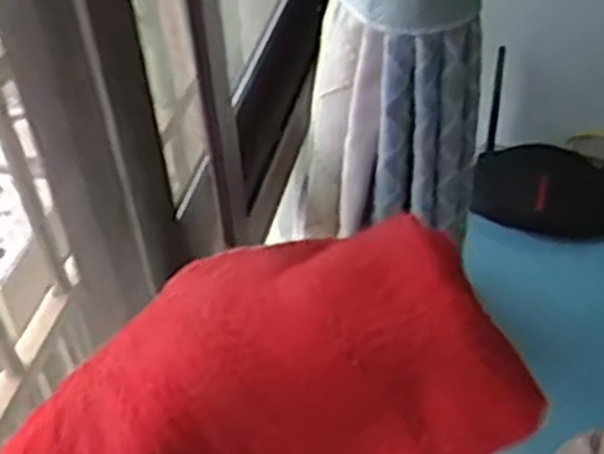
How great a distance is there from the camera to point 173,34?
0.636 meters

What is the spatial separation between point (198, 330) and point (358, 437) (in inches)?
2.18

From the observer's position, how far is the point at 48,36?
19.52 inches

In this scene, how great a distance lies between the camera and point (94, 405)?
0.275m

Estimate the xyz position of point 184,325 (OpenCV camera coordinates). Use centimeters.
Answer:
(-3.5, 2.9, 26.3)

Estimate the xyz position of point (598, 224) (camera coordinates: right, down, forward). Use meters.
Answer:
(0.387, -0.003, 1.154)

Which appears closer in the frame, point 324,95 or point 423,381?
point 423,381

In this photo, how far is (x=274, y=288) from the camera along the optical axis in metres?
0.255

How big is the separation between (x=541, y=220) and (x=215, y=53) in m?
0.610

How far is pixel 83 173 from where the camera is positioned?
1.866 feet

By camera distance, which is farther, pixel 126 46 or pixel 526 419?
pixel 126 46

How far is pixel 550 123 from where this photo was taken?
128.0 centimetres

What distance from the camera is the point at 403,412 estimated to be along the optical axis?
0.781 feet

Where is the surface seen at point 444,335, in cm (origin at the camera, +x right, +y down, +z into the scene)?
(3.7, 2.8, 22.9)

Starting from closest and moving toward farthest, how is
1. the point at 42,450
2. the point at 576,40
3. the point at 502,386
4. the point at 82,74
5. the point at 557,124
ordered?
the point at 502,386 → the point at 42,450 → the point at 82,74 → the point at 576,40 → the point at 557,124

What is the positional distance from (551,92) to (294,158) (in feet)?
1.365

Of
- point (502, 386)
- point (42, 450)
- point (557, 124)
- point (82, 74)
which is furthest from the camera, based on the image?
point (557, 124)

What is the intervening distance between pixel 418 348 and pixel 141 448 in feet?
0.292

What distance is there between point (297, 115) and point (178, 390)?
0.767 meters

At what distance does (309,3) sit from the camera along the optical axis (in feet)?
3.453

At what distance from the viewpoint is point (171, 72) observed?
650 millimetres

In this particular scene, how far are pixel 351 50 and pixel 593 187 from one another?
502mm

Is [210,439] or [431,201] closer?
[210,439]
